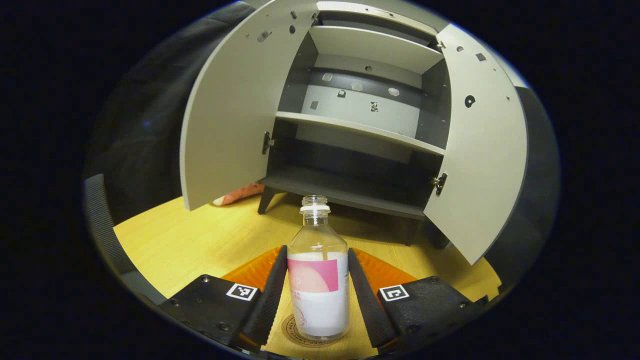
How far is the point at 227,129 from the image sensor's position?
0.726 ft

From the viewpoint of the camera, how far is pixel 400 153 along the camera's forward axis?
55.0 centimetres

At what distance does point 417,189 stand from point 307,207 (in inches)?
16.99

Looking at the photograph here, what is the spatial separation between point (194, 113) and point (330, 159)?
1.671 feet

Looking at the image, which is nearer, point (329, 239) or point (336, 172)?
point (329, 239)

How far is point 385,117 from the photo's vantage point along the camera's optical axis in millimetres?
532

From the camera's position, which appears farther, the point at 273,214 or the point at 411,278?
the point at 273,214

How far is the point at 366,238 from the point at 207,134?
1.506ft

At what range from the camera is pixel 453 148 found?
26.5cm

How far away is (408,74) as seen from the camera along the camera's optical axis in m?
0.45

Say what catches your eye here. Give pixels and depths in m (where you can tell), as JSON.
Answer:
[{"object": "table", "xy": [199, 240], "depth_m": 0.279}, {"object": "cabinet", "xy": [360, 130], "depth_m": 0.348}, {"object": "coaster", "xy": [306, 336]}]

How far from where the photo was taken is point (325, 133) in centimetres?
57.8

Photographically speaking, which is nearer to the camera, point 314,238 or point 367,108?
point 314,238

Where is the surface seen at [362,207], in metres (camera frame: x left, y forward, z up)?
(-0.104, 0.372, -0.067)

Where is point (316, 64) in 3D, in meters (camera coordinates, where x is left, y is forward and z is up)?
(0.012, 0.503, 0.569)

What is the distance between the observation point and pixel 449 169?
27.7 centimetres

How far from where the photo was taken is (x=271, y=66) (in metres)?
0.24

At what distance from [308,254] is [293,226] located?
340mm
